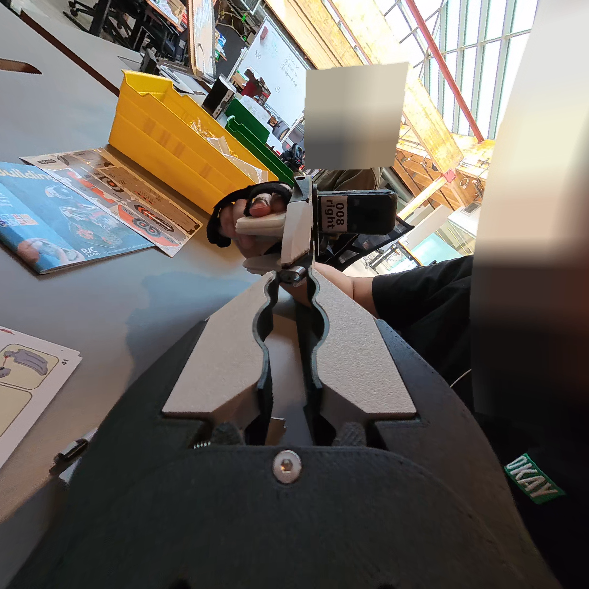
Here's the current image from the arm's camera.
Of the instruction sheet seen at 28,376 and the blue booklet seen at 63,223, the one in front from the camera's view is the instruction sheet.
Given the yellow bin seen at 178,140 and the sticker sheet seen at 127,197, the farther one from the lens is the yellow bin.
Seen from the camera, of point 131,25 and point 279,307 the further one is point 131,25.
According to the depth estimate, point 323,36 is 4.91 m from the camera.
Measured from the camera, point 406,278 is 0.42 m away.
